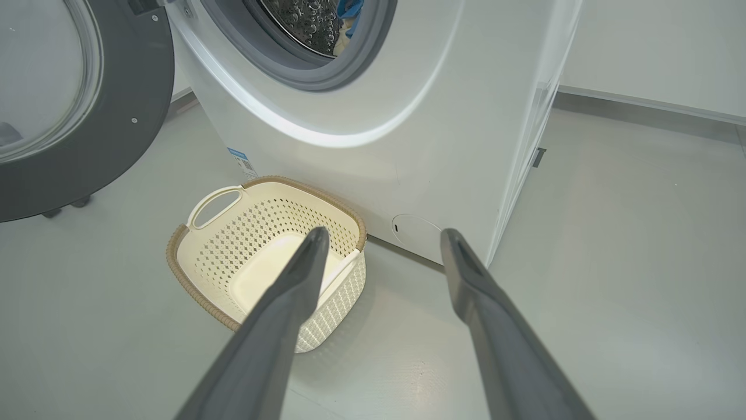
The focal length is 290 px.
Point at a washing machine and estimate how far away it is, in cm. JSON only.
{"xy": [374, 98], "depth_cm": 35.0}
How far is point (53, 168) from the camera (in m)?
0.387
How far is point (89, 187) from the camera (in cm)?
43.4
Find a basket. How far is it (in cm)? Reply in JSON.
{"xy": [229, 254], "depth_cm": 55.0}
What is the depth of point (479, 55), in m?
0.241
